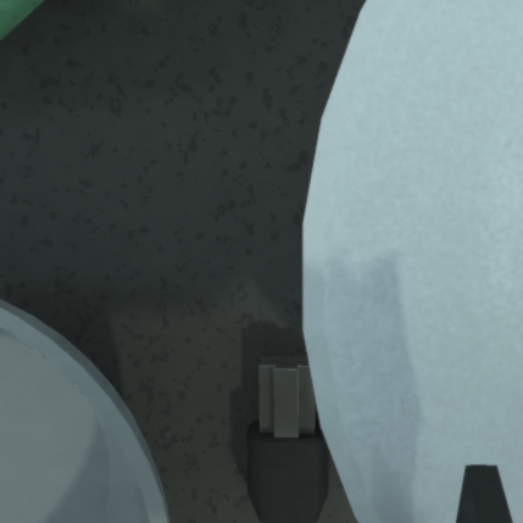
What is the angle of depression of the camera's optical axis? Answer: 78 deg.
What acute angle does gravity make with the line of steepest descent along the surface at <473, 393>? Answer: 43 deg.
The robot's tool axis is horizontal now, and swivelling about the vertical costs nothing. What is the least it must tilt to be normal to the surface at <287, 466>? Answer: 90 deg.
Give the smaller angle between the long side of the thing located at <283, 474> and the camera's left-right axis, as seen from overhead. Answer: 89 deg.
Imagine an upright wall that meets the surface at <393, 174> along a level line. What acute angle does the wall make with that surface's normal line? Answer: 56 deg.
